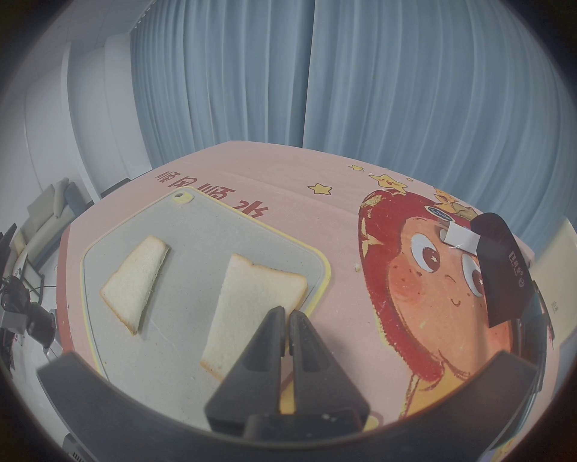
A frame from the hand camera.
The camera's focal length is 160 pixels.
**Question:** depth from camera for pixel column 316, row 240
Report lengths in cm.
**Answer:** 15.0 centimetres

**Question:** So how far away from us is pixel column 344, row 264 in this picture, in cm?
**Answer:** 13.0 centimetres

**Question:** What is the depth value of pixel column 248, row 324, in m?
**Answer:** 0.088 metres

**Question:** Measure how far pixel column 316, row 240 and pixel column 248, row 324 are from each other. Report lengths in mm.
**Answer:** 95 millimetres

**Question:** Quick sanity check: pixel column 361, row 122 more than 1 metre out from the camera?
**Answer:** no

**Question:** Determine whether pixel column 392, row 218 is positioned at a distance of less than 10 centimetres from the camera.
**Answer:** no

